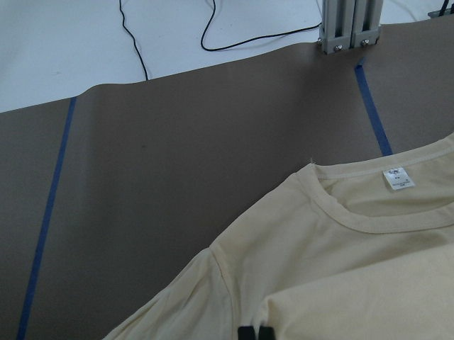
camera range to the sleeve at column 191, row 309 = 12 in
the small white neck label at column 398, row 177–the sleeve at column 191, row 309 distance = 9 in
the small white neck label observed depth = 13 in
